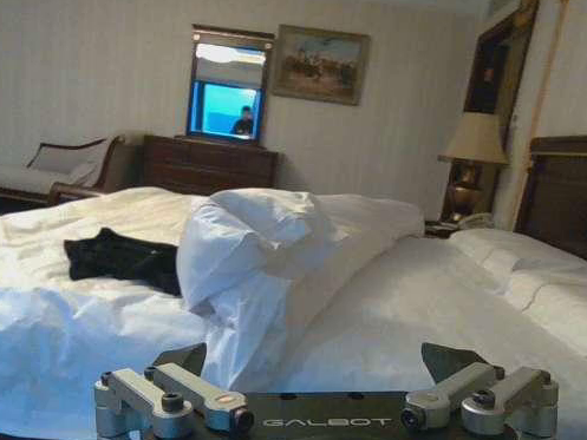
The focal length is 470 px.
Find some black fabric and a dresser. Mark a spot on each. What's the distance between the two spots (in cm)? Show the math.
Black fabric: at (113, 256), depth ≈ 116.9 cm
Dresser: at (184, 165), depth ≈ 390.1 cm
Gap in the image plane ≈ 81.9 cm
Depth gap = 390.1 − 116.9 = 273.2 cm
Distance = √(gap in the image plane² + depth gap²) = √(81.9² + 273.2²) = 285.2 cm
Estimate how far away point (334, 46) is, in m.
4.084
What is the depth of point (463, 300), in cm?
144.9
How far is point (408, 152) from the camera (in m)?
4.227
